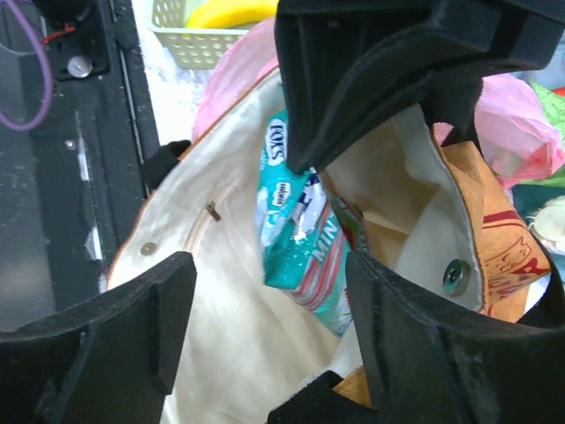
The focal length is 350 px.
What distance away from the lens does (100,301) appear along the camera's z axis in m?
0.091

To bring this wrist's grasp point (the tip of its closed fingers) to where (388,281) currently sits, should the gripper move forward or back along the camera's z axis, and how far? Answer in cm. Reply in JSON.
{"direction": "back", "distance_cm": 4.4}

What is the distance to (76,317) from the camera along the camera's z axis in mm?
79

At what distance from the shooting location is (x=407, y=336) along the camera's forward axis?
0.078 meters

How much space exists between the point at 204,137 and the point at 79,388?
0.204 m

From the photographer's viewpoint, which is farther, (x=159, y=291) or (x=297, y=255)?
(x=297, y=255)

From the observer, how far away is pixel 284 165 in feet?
0.628

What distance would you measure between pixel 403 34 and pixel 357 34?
0.038 metres

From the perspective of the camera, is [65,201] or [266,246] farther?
[65,201]

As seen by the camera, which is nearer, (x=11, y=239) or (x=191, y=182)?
(x=191, y=182)

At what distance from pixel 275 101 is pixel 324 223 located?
0.319ft

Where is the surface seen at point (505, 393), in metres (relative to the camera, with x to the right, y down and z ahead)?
(0.031, 0.026, 0.049)

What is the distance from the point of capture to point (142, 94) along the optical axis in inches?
17.11

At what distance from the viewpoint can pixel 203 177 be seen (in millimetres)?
290

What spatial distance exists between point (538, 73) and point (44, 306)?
2.155 feet

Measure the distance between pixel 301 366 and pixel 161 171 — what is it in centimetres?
24.4

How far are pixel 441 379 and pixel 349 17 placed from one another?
0.119 m

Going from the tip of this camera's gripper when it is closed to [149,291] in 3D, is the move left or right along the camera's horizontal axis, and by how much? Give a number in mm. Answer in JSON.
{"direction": "left", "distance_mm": 33}

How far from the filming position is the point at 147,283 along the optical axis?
0.341 ft

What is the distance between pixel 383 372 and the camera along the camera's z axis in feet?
0.320

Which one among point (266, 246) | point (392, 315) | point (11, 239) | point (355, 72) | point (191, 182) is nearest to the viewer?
point (392, 315)

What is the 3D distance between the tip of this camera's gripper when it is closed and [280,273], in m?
0.031

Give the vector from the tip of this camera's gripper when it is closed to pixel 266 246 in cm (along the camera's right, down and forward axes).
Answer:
(-0.3, -0.3, 2.6)

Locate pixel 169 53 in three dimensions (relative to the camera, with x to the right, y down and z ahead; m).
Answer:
(-0.149, -0.206, 0.441)

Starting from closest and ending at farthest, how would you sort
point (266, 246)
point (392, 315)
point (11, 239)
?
point (392, 315) < point (266, 246) < point (11, 239)

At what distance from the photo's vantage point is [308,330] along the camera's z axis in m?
0.367

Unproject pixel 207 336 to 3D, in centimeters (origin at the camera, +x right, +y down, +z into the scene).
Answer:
(-7.6, 12.0, 34.0)
